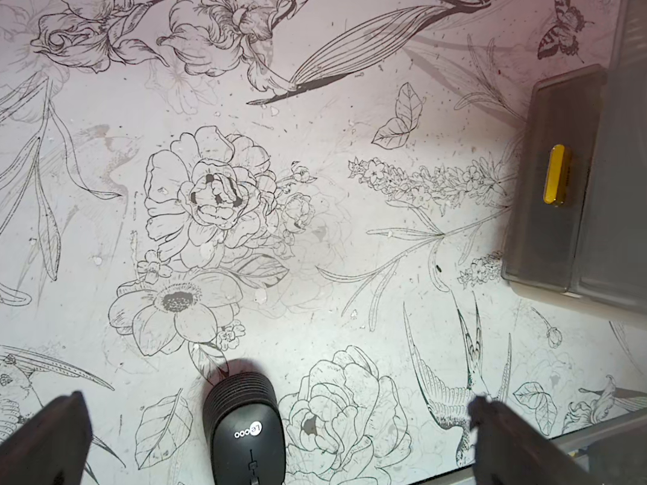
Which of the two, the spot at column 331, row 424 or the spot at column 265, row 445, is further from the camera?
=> The spot at column 331, row 424
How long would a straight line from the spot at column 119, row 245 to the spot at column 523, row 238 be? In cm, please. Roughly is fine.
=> 35 cm
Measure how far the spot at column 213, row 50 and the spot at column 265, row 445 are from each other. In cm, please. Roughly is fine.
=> 29 cm
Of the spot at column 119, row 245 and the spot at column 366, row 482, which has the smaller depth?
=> The spot at column 119, row 245
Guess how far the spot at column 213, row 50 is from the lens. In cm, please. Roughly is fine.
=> 30 cm
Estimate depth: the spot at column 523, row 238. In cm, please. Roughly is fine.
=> 39 cm
